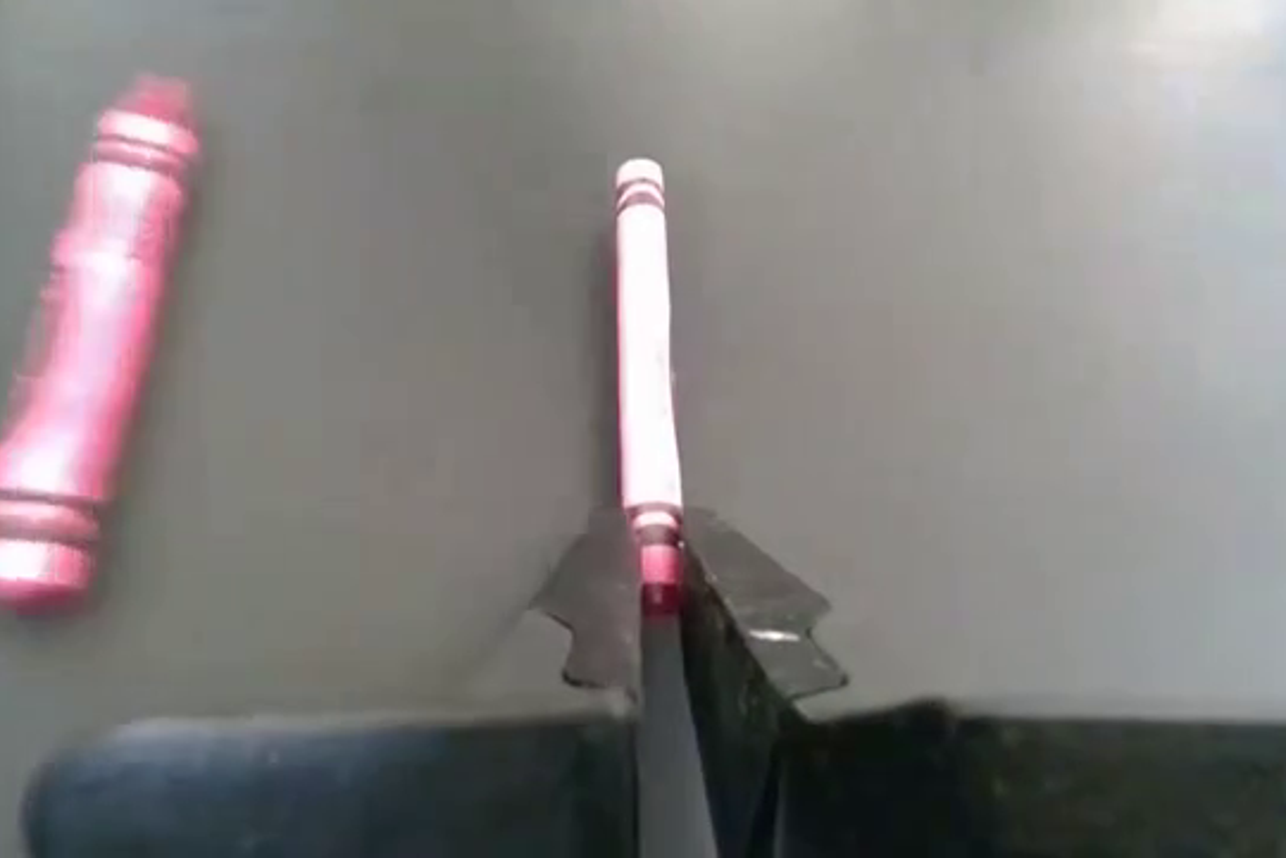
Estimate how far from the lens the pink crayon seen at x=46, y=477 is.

Roughly 102 mm

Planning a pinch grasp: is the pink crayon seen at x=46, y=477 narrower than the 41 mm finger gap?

Yes

